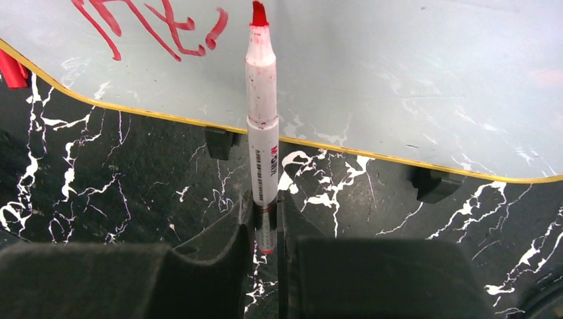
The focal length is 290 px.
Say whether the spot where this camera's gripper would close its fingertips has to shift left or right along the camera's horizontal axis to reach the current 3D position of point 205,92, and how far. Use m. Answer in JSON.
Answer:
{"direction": "left", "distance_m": 0.028}

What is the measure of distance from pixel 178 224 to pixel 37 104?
5.78 inches

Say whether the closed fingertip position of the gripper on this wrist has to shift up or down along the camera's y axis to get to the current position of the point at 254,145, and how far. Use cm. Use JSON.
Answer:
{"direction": "up", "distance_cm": 2.3}

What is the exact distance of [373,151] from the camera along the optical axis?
17.8cm

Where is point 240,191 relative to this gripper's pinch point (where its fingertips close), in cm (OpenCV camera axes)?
(-2.6, 0.6, 8.3)

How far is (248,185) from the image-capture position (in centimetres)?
23.0

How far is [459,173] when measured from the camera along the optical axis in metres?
0.187

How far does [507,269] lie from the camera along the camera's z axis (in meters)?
0.229

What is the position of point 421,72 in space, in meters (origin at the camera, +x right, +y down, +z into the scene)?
(0.049, -0.031, 0.100)

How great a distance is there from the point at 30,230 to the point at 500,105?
36.9 cm

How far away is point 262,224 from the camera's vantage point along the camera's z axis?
0.122 meters

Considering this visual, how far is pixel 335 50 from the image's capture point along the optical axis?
0.097 m

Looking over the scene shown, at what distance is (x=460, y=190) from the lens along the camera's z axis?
213 mm

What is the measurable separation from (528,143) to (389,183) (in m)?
0.093

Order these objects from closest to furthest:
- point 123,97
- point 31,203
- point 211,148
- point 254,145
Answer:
point 254,145
point 123,97
point 211,148
point 31,203

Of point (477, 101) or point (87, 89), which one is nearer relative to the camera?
point (477, 101)

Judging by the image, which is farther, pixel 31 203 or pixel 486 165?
pixel 31 203

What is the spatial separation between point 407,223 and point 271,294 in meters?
0.136

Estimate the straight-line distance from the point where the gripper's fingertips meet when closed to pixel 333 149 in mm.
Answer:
63

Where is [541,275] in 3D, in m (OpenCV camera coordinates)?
(0.207, 0.090, 0.228)

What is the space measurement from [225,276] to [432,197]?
17.9 centimetres

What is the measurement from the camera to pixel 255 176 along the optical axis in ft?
0.349

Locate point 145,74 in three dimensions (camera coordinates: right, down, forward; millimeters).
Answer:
(-63, -40, 131)

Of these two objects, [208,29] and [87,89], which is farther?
[87,89]

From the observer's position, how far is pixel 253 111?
0.087 m

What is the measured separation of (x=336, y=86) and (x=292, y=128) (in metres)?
0.052

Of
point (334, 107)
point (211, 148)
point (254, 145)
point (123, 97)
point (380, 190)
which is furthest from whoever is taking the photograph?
point (380, 190)
